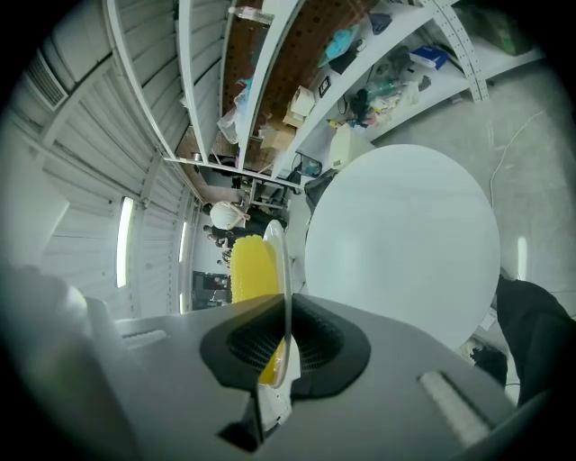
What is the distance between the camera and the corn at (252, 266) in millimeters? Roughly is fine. around 122 mm
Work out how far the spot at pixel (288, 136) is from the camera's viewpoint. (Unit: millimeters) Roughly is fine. around 978 mm
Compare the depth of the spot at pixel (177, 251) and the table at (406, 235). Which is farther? the spot at pixel (177, 251)
